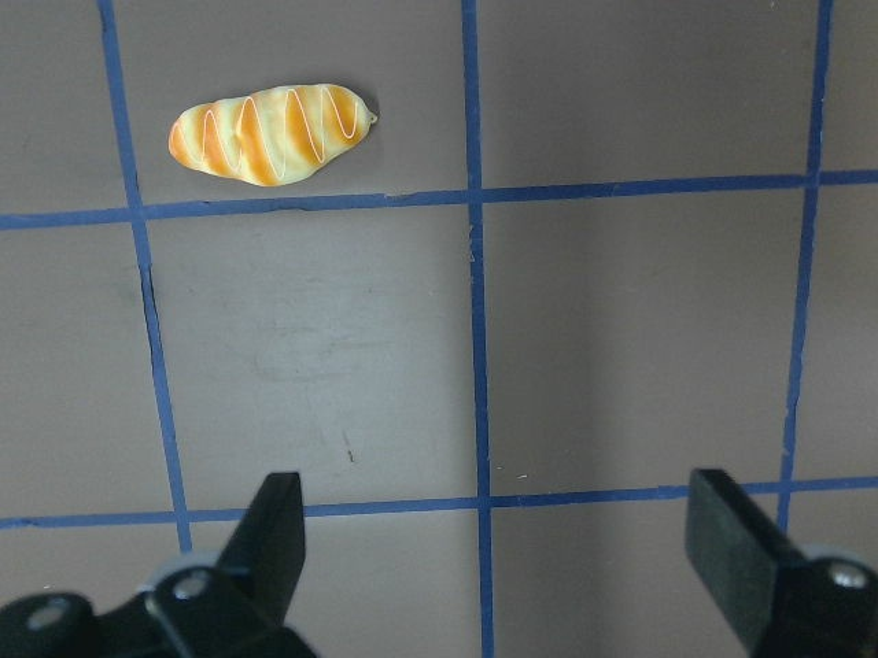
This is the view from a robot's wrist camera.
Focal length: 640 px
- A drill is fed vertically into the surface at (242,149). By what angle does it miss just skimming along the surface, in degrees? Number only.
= 75
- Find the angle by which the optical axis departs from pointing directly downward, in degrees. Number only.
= 14
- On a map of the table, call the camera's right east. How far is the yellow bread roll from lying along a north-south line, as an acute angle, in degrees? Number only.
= 77
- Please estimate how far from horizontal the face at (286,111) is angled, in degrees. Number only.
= 18
